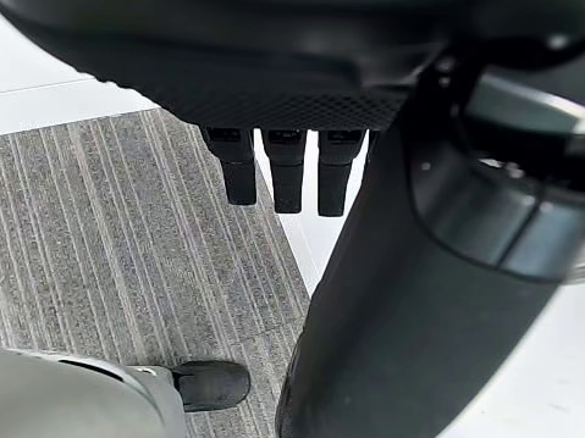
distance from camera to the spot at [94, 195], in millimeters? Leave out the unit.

613

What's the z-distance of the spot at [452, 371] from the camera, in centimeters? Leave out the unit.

6.2

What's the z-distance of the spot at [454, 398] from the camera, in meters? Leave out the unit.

0.066

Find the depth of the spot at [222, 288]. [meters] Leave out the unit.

0.606

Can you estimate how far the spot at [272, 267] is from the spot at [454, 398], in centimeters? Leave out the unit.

57.2

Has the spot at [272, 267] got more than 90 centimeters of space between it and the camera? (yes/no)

no

